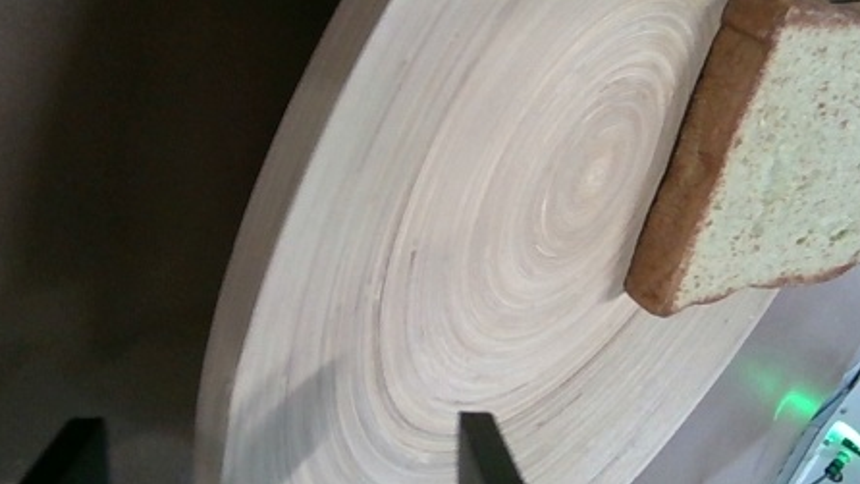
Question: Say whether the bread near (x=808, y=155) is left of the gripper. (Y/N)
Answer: N

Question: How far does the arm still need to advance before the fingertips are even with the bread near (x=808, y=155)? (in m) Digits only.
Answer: 0.095

